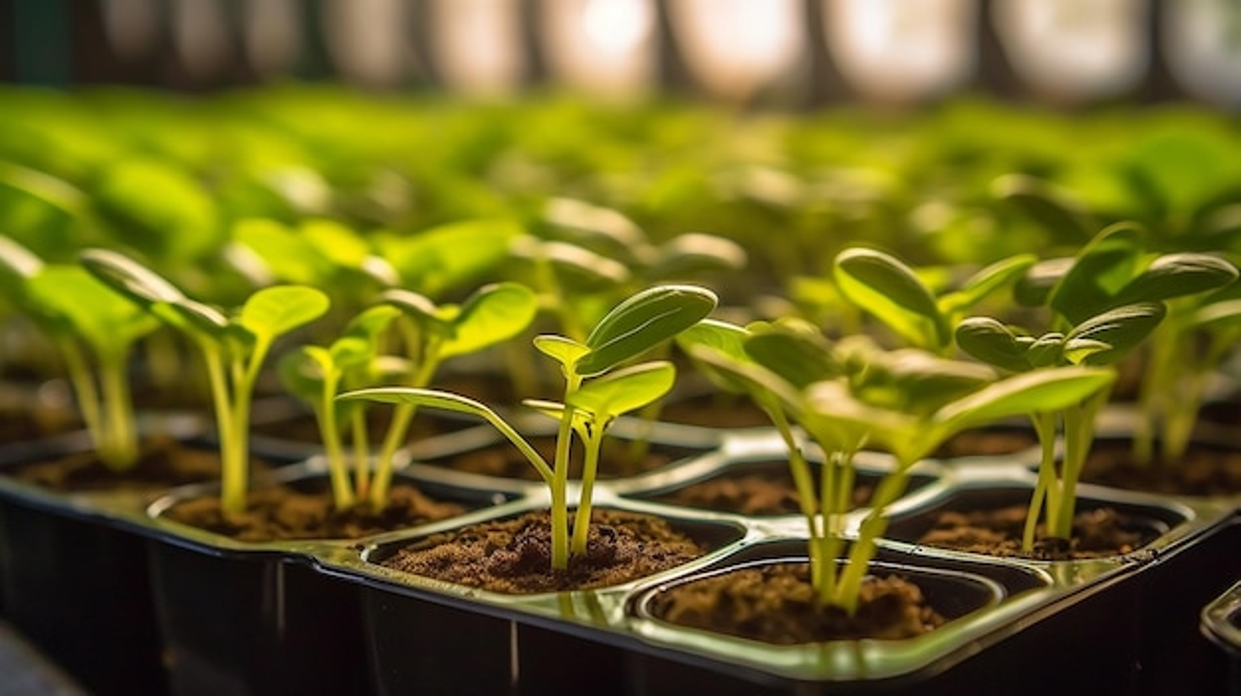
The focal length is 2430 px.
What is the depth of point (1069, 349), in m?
0.33
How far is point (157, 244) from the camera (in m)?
0.47
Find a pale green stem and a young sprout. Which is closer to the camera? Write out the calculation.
Pale green stem: pixel (562, 480), depth ≈ 34.3 cm
Young sprout: pixel (865, 417), depth ≈ 28.9 cm
Comparison: 28.9 < 34.3
Closer: young sprout
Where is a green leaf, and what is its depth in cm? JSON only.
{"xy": [452, 405], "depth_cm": 33.5}
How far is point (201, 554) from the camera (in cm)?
37.1
